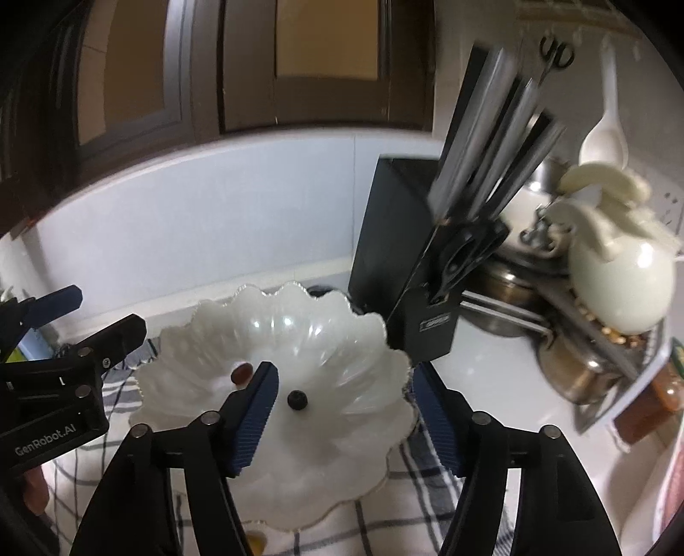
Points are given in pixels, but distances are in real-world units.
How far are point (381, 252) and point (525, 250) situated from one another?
193 millimetres

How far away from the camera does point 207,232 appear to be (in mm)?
311

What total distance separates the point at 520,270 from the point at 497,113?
0.222m

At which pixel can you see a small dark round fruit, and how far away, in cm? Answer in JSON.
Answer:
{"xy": [297, 400], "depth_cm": 25.8}

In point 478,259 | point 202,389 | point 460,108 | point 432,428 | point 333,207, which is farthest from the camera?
point 333,207

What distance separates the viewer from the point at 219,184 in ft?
0.926

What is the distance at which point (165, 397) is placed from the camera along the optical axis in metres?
0.224

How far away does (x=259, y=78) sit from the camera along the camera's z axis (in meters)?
0.262

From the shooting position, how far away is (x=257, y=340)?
0.322 meters

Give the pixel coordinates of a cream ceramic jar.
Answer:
(619,282)

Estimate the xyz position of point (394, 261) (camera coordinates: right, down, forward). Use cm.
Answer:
(4.7, -3.2, 25.2)

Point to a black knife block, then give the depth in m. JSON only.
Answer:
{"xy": [401, 256], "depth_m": 0.237}

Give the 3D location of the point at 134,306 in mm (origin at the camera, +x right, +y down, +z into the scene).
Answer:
(-330, 19, 315)

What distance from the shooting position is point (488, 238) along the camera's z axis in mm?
191

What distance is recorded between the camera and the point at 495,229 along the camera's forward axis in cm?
18.7

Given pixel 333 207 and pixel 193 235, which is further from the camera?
pixel 333 207

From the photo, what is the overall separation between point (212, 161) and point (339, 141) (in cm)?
16.4

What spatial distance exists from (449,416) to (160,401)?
0.280 metres

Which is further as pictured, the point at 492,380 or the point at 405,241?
the point at 492,380

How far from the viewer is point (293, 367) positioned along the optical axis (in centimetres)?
30.5
